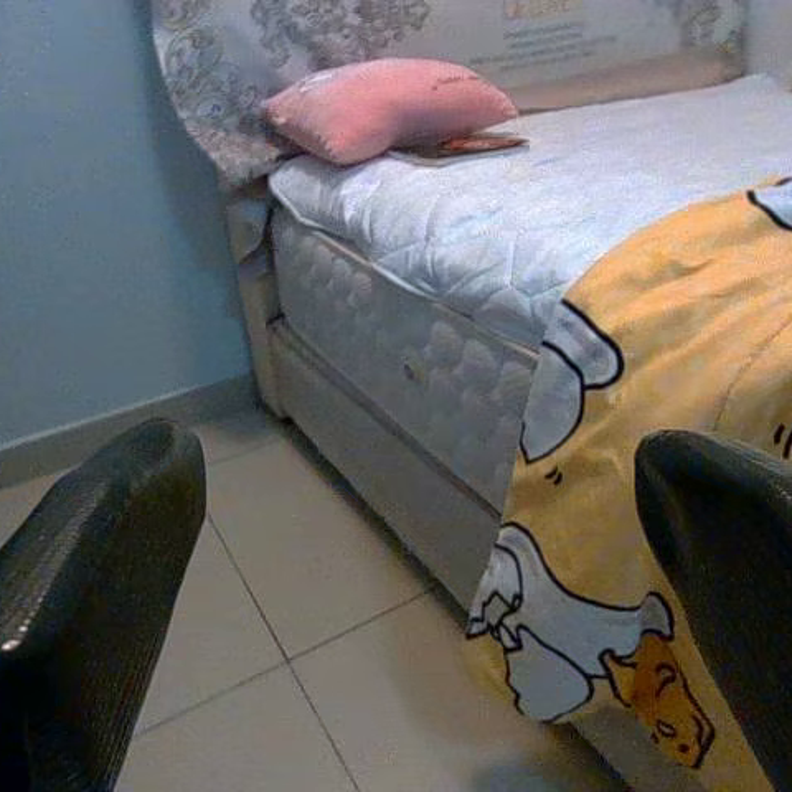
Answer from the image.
At its longest, the pink pillow measures roughly 349mm.
The pink pillow is at a depth of 1032mm.
